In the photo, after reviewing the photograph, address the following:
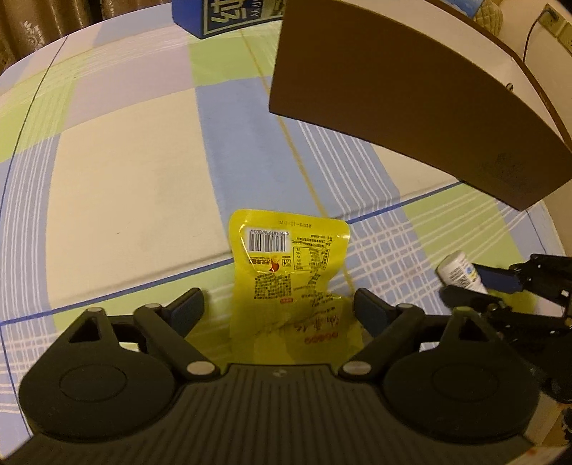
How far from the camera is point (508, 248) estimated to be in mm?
214

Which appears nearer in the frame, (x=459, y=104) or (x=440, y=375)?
(x=440, y=375)

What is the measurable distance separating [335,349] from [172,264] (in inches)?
4.53

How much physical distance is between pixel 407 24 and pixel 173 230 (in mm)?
208

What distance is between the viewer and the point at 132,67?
0.230 m

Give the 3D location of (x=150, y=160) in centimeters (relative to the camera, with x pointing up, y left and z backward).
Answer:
(5.3, 10.2, -18.9)

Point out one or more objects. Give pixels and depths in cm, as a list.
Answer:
- yellow snack packet (286, 271): 16.4 cm
- bottle (456, 268): 16.9 cm
- blue printed carton (222, 18): 25.0 cm

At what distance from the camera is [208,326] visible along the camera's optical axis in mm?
154

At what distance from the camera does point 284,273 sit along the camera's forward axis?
0.164m

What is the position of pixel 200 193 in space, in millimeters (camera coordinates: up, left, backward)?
(24, 57, -185)

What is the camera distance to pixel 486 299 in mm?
141

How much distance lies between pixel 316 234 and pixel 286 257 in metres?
0.026

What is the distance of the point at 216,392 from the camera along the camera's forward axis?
0.169ft

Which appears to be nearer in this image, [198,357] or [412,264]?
[198,357]

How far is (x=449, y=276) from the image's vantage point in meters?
0.175

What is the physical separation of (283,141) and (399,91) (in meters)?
0.103

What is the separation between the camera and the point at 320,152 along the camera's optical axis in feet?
0.706

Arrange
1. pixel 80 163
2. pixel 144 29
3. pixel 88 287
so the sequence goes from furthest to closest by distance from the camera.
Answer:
1. pixel 144 29
2. pixel 80 163
3. pixel 88 287
